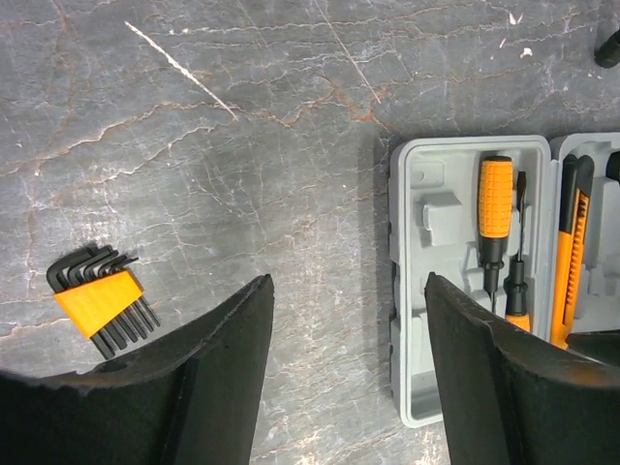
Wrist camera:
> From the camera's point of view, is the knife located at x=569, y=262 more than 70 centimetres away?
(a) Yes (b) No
(b) No
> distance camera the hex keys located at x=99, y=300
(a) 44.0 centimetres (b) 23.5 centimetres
(b) 23.5 centimetres
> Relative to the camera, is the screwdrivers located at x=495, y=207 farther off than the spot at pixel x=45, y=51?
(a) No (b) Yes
(b) Yes
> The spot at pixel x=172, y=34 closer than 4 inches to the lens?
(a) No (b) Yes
(a) No
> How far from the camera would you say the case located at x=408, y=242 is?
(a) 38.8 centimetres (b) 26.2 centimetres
(b) 26.2 centimetres
